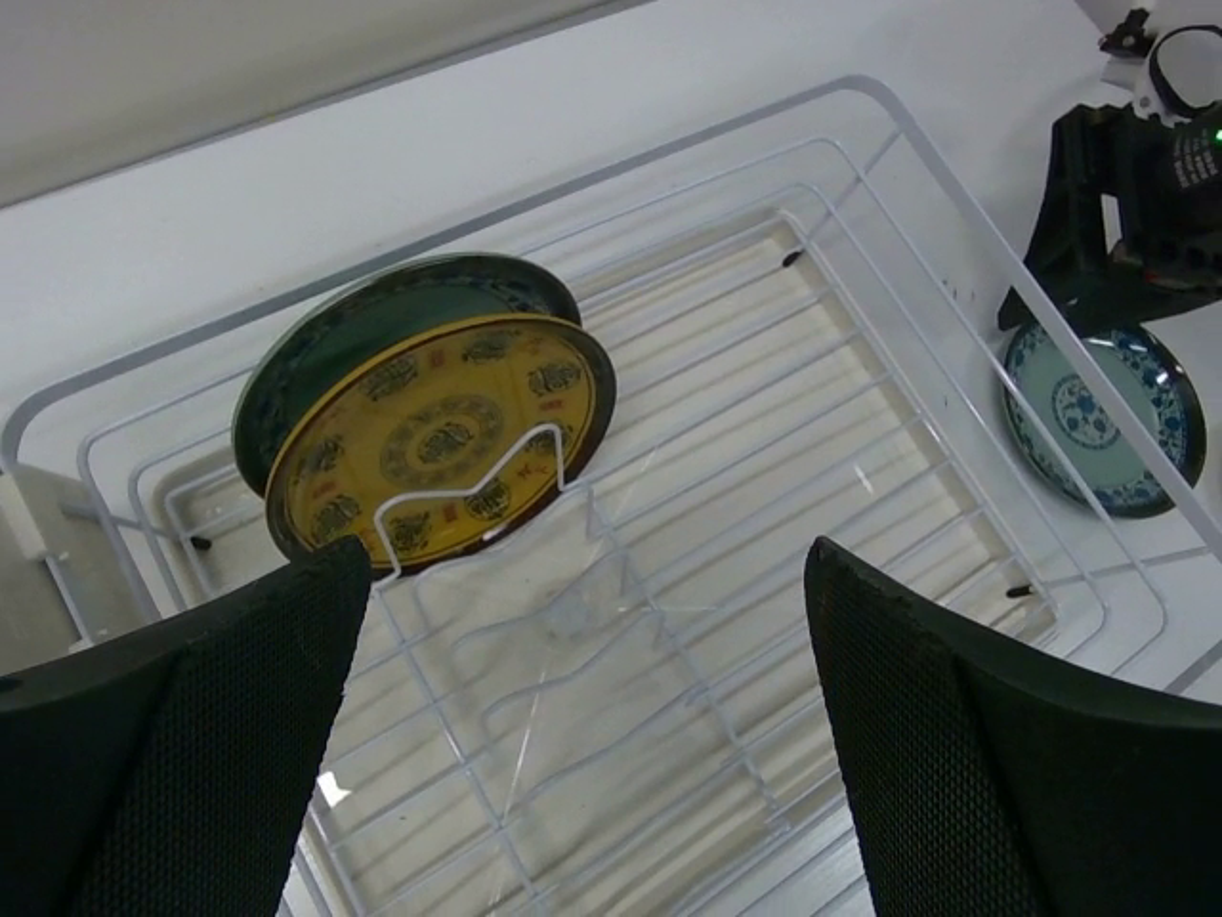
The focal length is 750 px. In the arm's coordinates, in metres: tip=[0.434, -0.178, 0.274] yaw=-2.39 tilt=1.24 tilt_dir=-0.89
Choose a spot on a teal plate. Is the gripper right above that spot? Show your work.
Teal plate: at (417, 297)
Going straight down, the gripper lands at: (509, 663)
Offset right in the image ≈ -0.048 m
Offset up in the image ≈ 0.109 m
Image right, in the arm's axes = (cos(yaw), sin(yaw)) = (cos(-2.39), sin(-2.39)) = (-0.731, -0.683)
Image up, in the arm's axes = (-sin(yaw), cos(yaw)) = (0.683, -0.731)
Move = offset right × image right + offset up × image up = -0.048 × (-0.731, -0.683) + 0.109 × (0.683, -0.731) = (0.110, -0.047) m
Goal = tip + move = (0.434, -0.178) + (0.110, -0.047) = (0.544, -0.225) m
Distance to move = √(0.110² + (-0.047)²) = 0.120 m
Lined up (within 0.02 m)? 0.120 ≥ 0.02, so no
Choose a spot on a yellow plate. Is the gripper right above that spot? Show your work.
Yellow plate: at (422, 419)
Going straight down, the gripper lands at: (509, 663)
Offset right in the image ≈ -0.045 m
Offset up in the image ≈ 0.083 m
Image right, in the arm's axes = (cos(yaw), sin(yaw)) = (cos(-2.39), sin(-2.39)) = (-0.731, -0.683)
Image up, in the arm's axes = (-sin(yaw), cos(yaw)) = (0.683, -0.731)
Move = offset right × image right + offset up × image up = -0.045 × (-0.731, -0.683) + 0.083 × (0.683, -0.731) = (0.090, -0.030) m
Goal = tip + move = (0.434, -0.178) + (0.090, -0.030) = (0.524, -0.208) m
Distance to move = √(0.090² + (-0.030)²) = 0.095 m
Lined up (within 0.02 m)? 0.095 ≥ 0.02, so no
